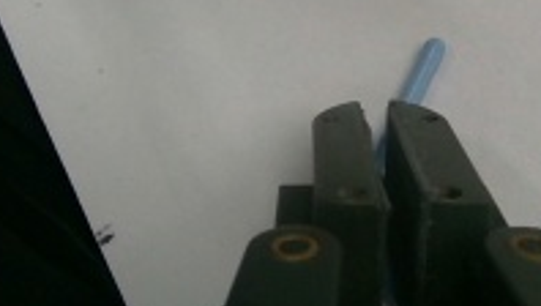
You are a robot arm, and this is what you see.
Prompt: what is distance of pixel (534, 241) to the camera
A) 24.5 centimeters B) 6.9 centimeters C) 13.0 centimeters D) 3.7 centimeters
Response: B

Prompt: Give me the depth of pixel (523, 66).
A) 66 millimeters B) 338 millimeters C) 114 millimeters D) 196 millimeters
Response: C

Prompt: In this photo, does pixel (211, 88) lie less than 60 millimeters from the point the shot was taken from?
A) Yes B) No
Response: B

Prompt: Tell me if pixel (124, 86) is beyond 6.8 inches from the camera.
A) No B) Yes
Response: A

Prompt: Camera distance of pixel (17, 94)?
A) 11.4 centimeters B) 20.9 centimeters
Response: B

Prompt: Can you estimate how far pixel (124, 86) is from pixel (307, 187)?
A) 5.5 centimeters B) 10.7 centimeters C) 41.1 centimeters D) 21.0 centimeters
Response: A

